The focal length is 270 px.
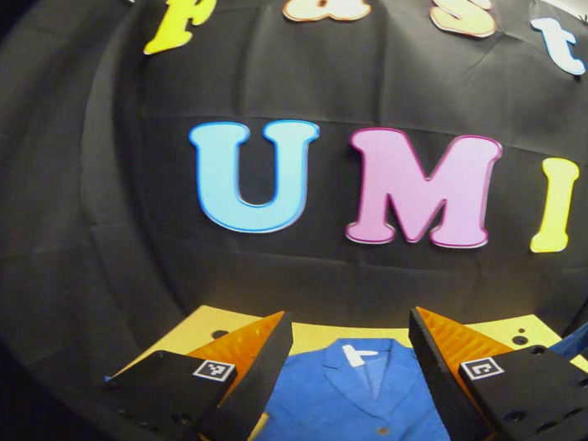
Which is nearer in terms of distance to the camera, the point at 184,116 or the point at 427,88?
the point at 427,88

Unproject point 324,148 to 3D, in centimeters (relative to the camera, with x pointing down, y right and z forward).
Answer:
(-19.4, 6.8, 60.5)

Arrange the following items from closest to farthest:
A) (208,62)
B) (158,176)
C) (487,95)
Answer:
(487,95), (208,62), (158,176)

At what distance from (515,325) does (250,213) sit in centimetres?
91.3

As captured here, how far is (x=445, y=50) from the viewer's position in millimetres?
464

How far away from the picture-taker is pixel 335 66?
1.782 feet

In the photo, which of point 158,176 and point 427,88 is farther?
point 158,176

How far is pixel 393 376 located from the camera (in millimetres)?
503

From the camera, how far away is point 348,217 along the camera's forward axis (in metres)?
0.632

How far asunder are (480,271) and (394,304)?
0.863 ft

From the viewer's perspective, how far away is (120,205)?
0.762 metres

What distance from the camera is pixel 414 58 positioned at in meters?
0.491

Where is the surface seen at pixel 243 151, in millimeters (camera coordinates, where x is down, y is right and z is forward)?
(-193, -132, 643)

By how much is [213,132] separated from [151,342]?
3.141ft

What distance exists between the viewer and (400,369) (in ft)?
1.708

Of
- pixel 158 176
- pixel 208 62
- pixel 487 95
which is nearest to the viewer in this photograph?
pixel 487 95

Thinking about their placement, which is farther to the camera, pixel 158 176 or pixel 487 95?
pixel 158 176

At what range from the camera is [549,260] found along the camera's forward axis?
0.516 metres

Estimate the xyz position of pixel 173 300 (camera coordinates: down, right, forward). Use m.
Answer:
(0.348, -0.475, 0.908)

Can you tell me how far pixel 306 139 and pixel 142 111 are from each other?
0.541 m

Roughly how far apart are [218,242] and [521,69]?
1045 millimetres

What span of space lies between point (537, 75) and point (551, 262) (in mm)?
664

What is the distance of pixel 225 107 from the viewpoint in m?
0.618
